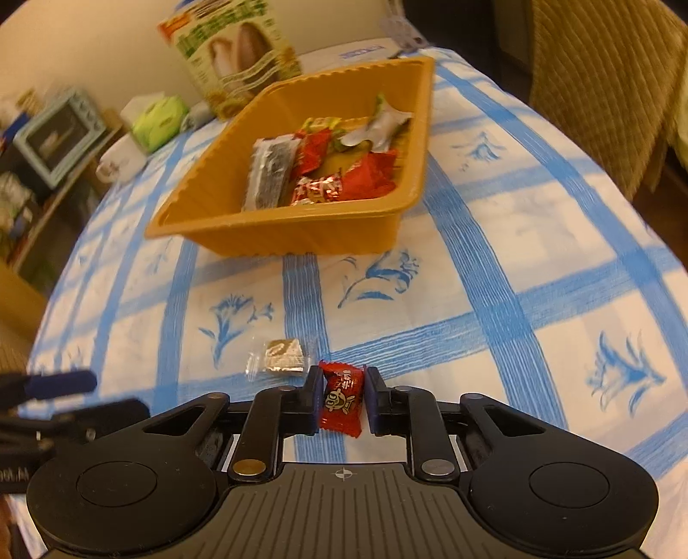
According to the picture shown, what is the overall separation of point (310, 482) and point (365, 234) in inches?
6.42

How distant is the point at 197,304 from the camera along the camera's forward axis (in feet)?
0.818

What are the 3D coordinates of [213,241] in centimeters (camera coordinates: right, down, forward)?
(-10.4, -4.5, 24.1)

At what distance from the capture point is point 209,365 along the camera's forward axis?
212mm

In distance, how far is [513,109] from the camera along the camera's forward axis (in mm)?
281

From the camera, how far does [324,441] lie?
162mm

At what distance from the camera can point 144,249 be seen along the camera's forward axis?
0.337 m

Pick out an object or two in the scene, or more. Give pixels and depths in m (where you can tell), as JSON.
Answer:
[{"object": "clear-wrapped brown candy", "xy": [281, 356]}, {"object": "small oven", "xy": [60, 133]}, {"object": "small red candy packet", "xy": [342, 398], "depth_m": 0.130}, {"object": "orange plastic tray", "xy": [300, 235], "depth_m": 0.210}]

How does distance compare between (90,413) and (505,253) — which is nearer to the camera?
(90,413)

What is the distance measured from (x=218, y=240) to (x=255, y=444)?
20.4 cm

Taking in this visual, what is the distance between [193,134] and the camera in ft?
1.759

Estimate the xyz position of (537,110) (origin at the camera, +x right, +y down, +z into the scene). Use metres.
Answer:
(0.534, -0.515, 0.656)

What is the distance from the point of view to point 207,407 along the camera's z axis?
80 millimetres

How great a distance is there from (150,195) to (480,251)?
482 millimetres

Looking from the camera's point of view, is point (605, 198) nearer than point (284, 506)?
No

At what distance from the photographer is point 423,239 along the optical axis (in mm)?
216

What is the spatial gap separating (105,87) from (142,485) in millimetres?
1609

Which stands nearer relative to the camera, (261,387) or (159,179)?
(261,387)
